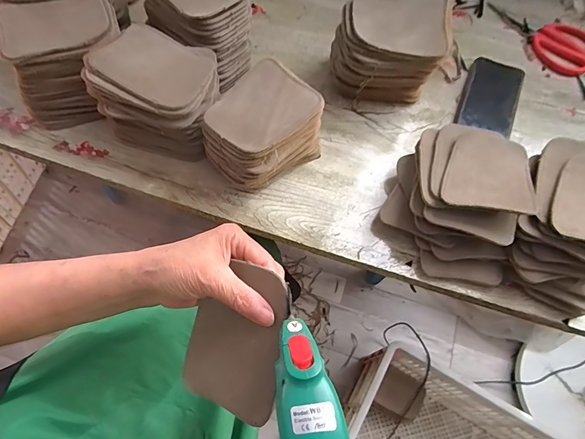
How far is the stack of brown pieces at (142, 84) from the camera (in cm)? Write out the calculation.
Opposite edges: (84, 59), (218, 98)
True size across the view: about 16.7 cm
Apparent size = sqrt((218 - 84)^2 + (98 - 59)^2) = 140 px
Focal length: about 370 px
Depth = focal length * true size / apparent size = 370 * 16.7 / 140 = 44.1 cm
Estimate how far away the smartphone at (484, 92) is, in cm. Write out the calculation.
Opposite edges: (498, 62), (480, 128)
True size across the view: about 10.0 cm
Apparent size = sqrt((498 - 480)^2 + (128 - 62)^2) = 68 px
Depth = focal length * true size / apparent size = 370 * 10.0 / 68 = 54.4 cm
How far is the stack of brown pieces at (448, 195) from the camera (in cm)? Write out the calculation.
Opposite edges: (456, 124), (456, 280)
True size across the view: about 18.2 cm
Apparent size = 280 - 124 = 156 px
Depth = focal length * true size / apparent size = 370 * 18.2 / 156 = 43.2 cm
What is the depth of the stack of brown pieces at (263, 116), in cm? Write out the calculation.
Opposite edges: (220, 173), (311, 86)
True size across the view: about 14.8 cm
Apparent size = sqrt((311 - 220)^2 + (173 - 86)^2) = 126 px
Depth = focal length * true size / apparent size = 370 * 14.8 / 126 = 43.5 cm
